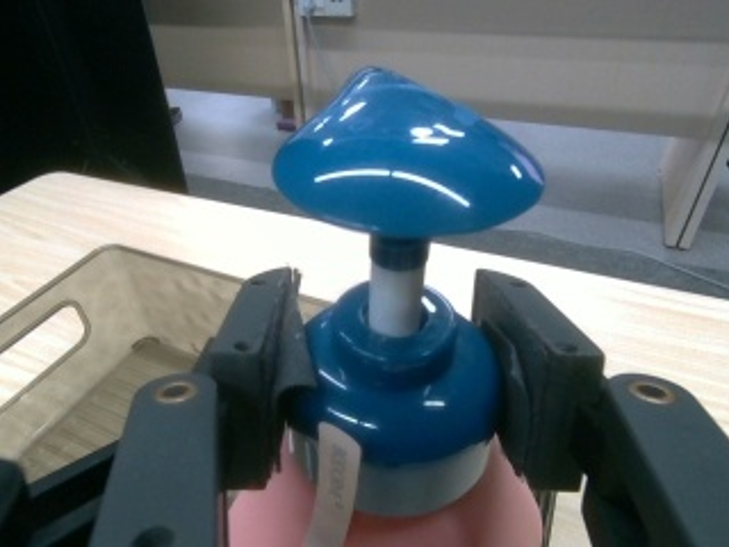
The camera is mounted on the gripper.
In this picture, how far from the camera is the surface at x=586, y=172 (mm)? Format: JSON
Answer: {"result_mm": 1851}
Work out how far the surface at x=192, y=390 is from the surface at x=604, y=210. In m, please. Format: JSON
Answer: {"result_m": 1.789}
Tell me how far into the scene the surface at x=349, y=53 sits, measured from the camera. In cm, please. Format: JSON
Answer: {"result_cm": 148.0}
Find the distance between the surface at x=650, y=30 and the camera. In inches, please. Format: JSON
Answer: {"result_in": 47.1}
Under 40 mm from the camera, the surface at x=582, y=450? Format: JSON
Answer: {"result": false}
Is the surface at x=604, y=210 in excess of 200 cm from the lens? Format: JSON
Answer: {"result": false}
